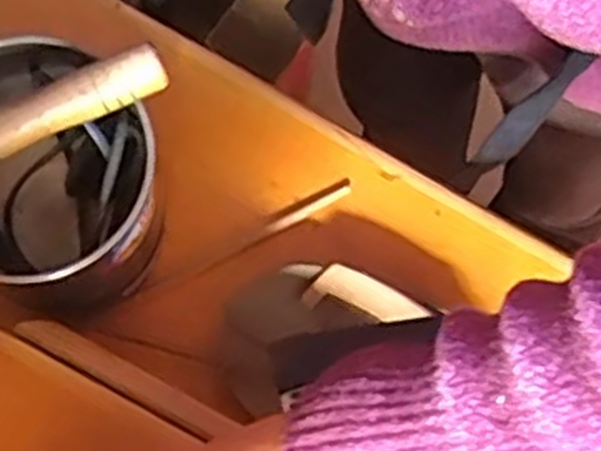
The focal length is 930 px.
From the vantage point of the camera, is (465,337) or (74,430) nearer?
(465,337)

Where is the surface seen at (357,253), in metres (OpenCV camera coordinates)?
(0.032, 0.016, 0.540)

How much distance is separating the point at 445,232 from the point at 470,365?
0.277 m

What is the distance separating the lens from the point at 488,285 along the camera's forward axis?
541 mm

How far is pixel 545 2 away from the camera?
1.026 ft

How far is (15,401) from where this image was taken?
0.404 meters

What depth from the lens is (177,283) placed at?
20.78 inches

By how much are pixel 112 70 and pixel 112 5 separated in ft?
0.680

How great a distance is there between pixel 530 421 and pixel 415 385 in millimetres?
39

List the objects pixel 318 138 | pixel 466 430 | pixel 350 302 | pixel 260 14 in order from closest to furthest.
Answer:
pixel 466 430, pixel 350 302, pixel 318 138, pixel 260 14

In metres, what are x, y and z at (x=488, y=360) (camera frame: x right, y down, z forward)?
(0.055, 0.040, 0.277)

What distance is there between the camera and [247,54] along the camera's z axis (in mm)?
966

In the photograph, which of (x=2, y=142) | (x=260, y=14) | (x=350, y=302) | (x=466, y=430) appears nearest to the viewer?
(x=466, y=430)

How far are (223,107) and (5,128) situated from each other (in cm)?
20.0

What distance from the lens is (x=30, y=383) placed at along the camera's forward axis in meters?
0.405

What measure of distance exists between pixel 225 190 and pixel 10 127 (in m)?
0.180

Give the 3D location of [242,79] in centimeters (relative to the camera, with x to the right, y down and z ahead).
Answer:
(-3.6, -9.1, 57.9)

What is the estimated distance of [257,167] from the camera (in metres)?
0.557

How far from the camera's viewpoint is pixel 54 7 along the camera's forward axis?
1.876 ft

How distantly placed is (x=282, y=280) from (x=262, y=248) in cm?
2.5

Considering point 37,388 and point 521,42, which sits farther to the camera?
point 521,42

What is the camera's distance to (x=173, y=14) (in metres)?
1.029
